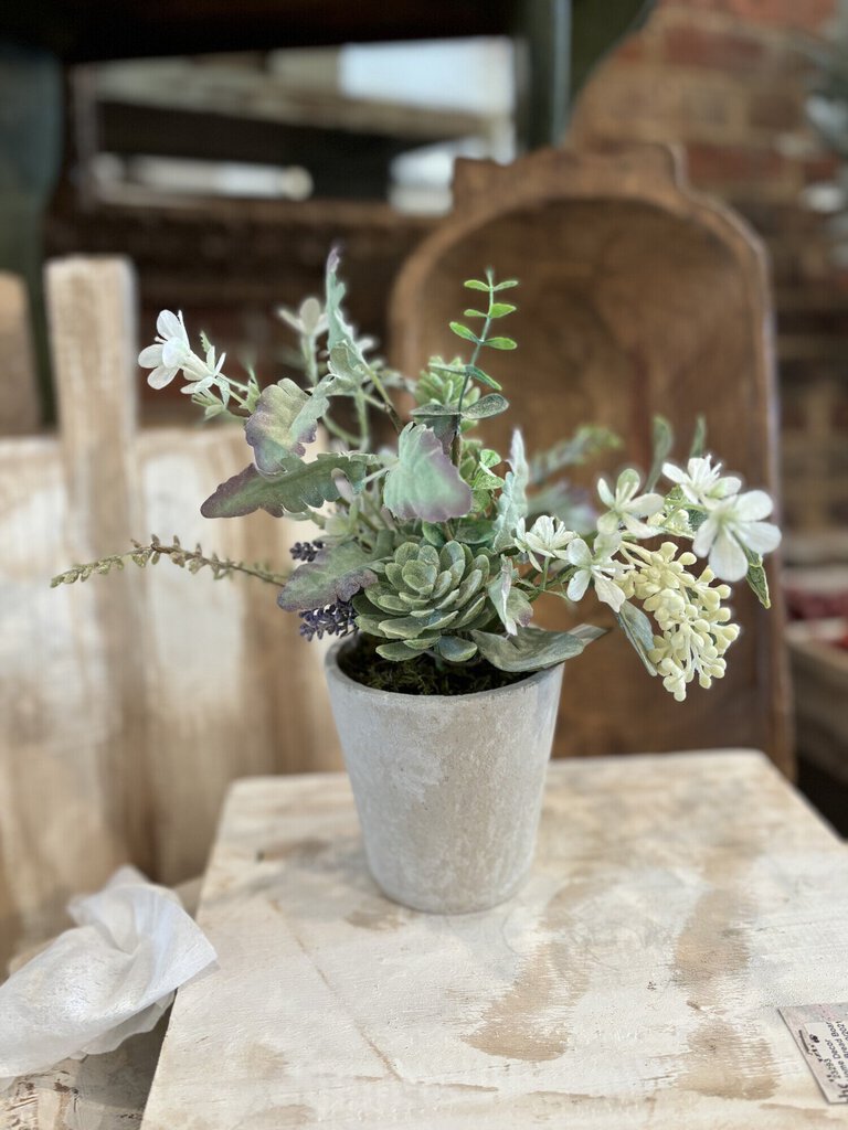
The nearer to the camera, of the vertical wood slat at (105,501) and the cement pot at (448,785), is the cement pot.
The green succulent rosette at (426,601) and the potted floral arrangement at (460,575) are 20 mm apart.
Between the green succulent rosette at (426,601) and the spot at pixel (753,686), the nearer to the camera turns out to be the green succulent rosette at (426,601).
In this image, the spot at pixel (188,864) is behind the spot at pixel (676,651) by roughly 343 mm.
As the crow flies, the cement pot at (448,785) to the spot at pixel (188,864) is 374 mm.
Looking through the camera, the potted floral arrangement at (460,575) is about 563 mm away.
